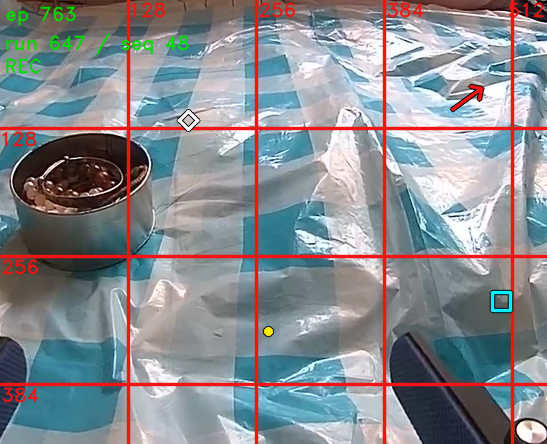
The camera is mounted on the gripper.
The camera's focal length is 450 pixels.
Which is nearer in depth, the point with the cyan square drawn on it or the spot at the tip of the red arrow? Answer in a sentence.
Of the point with the cyan square drawn on it and the spot at the tip of the red arrow, the camera is closer to the point with the cyan square drawn on it.
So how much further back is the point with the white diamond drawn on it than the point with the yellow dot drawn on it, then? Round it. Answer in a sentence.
Seen from the camera, the point with the white diamond drawn on it lies further off than the point with the yellow dot drawn on it by about 17 centimetres.
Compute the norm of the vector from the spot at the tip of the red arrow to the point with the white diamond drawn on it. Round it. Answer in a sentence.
The estimated distance from the point with the white diamond drawn on it to the spot at the tip of the red arrow is 37 centimetres.
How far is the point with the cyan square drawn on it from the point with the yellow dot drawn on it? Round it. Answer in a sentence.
The point with the cyan square drawn on it and the point with the yellow dot drawn on it are 14 centimetres apart.
